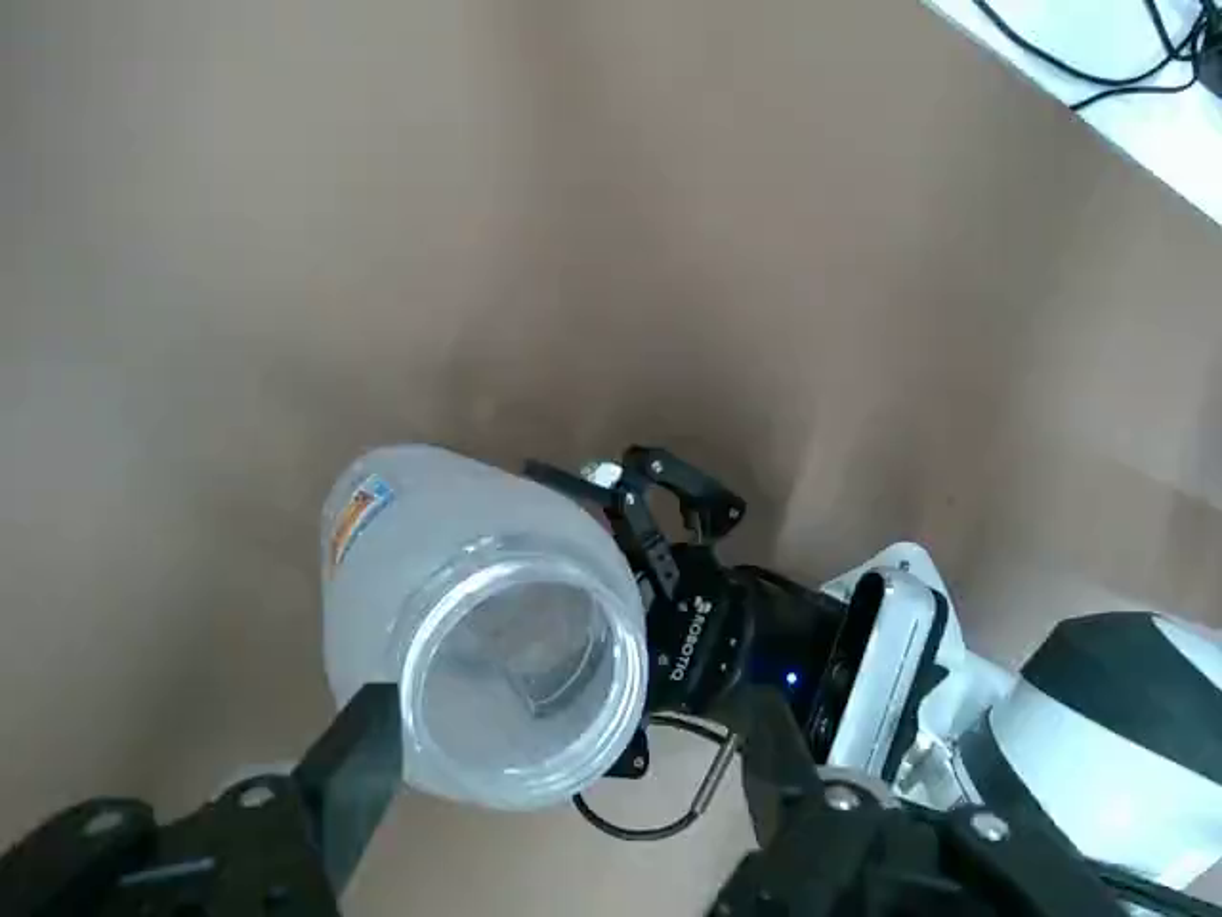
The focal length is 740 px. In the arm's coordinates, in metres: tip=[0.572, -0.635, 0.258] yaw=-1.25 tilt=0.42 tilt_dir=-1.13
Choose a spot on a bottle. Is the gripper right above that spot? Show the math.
Bottle: at (478, 591)
Where the gripper would land: (531, 661)
Error right in the image ≈ -0.016 m
Error up in the image ≈ 0.022 m
Image right, in the arm's axes = (cos(yaw), sin(yaw)) = (cos(-1.25), sin(-1.25)) = (0.315, -0.949)
Image up, in the arm's axes = (-sin(yaw), cos(yaw)) = (0.949, 0.315)
Move = error right × image right + error up × image up = -0.016 × (0.315, -0.949) + 0.022 × (0.949, 0.315) = (0.016, 0.022) m
New position = tip + move = (0.572, -0.635) + (0.016, 0.022) = (0.588, -0.613) m
Distance to move = √(0.016² + 0.022²) = 0.027 m
Lined up (within 0.02 m)? 0.027 ≥ 0.02, so no
